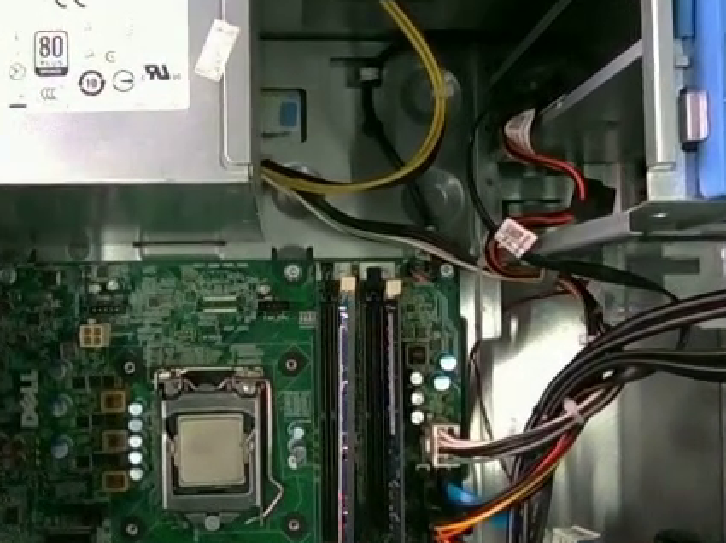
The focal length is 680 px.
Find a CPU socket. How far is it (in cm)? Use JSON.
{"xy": [214, 408], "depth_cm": 31.1}
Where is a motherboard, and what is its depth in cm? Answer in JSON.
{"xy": [149, 465], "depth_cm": 31.4}
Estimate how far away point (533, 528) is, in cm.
26.5
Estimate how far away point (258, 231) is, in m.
0.287
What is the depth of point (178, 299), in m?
0.317
